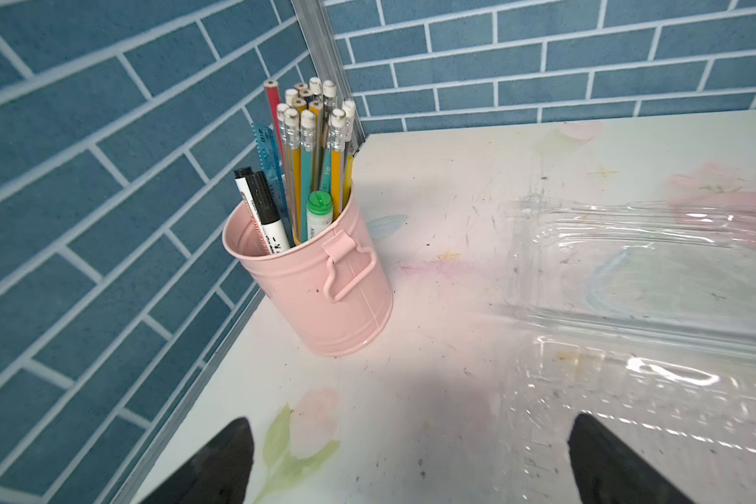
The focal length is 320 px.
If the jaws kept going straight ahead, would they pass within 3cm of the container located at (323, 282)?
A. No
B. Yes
A. No
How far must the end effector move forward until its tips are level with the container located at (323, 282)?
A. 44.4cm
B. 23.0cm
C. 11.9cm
C. 11.9cm
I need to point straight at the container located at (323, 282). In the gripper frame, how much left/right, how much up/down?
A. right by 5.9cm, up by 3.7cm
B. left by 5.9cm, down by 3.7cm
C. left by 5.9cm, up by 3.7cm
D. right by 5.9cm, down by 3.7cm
B. left by 5.9cm, down by 3.7cm
